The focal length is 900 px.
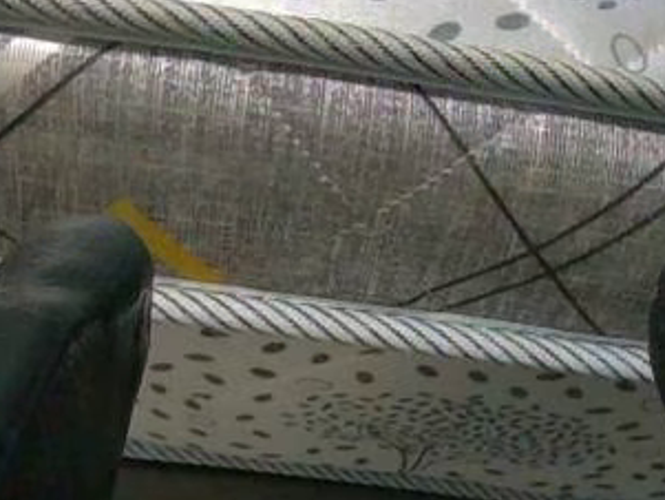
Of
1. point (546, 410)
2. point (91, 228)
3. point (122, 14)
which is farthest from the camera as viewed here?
point (546, 410)

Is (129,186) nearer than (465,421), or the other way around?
(129,186)

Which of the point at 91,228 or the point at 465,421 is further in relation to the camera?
the point at 465,421

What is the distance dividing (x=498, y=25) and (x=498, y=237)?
0.166 ft

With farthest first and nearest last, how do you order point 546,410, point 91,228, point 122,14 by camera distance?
point 546,410 > point 122,14 > point 91,228

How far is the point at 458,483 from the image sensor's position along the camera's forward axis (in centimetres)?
34.9

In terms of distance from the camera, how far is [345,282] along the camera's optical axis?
0.225m

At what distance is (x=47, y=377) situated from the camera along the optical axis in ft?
0.222

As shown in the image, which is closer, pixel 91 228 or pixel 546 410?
pixel 91 228

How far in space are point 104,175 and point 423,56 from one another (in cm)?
7.8

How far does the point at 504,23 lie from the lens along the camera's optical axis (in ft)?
0.698

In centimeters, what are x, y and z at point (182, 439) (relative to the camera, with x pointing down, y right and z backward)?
(6.8, -5.4, -32.7)

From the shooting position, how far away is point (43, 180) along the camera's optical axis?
20.9cm

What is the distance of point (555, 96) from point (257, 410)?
5.80 inches

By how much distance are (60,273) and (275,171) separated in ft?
0.416

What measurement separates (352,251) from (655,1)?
0.099 m

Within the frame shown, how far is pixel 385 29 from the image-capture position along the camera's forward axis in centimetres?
20.7

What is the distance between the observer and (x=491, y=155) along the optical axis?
205 millimetres

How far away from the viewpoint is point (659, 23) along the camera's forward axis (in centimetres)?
21.9

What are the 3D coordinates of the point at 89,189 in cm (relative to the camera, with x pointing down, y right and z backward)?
(-1.4, -5.7, -21.0)

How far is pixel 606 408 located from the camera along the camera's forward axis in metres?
0.267

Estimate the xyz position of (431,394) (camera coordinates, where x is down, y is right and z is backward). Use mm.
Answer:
(43, 30, -270)

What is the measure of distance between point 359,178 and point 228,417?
12.5cm
